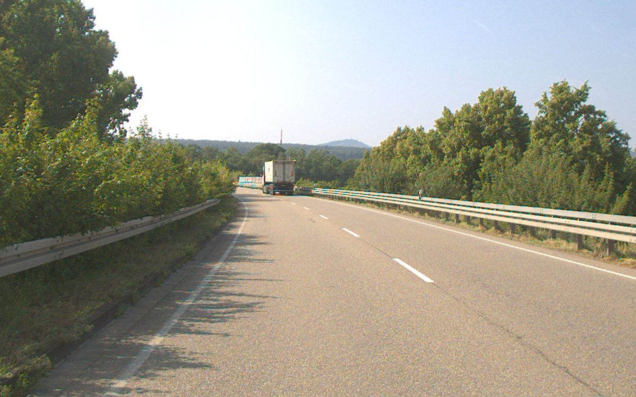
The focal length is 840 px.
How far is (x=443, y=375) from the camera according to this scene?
22.3ft

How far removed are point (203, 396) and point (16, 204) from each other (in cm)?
316

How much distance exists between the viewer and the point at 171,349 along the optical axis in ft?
25.8

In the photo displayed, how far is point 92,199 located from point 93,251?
1.75 meters

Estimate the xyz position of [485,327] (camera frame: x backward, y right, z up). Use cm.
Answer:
(-905, 179, -132)

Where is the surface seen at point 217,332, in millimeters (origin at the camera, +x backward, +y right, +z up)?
(-8760, -1054, -1335)

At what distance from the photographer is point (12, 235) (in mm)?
9157

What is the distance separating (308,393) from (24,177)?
12.0 feet

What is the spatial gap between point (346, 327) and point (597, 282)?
5.91 meters

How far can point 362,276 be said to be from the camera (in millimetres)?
13991

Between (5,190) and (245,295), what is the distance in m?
4.03

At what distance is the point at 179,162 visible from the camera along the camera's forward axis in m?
22.6

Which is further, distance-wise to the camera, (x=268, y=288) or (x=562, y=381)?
(x=268, y=288)

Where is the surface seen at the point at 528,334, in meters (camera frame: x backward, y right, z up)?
(-8.65, 2.16, -1.33)

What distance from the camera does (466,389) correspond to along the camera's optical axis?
6.35 m

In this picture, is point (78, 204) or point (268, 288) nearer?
point (78, 204)

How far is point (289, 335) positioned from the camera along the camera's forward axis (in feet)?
27.8

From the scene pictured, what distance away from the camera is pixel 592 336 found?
335 inches

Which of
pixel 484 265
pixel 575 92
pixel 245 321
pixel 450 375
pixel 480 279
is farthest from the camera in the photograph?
pixel 575 92

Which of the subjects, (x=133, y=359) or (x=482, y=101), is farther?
(x=482, y=101)

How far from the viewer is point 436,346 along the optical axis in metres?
7.98

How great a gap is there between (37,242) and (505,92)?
56.0 m

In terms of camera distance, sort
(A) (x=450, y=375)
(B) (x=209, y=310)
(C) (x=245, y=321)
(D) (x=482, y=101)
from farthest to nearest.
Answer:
(D) (x=482, y=101), (B) (x=209, y=310), (C) (x=245, y=321), (A) (x=450, y=375)
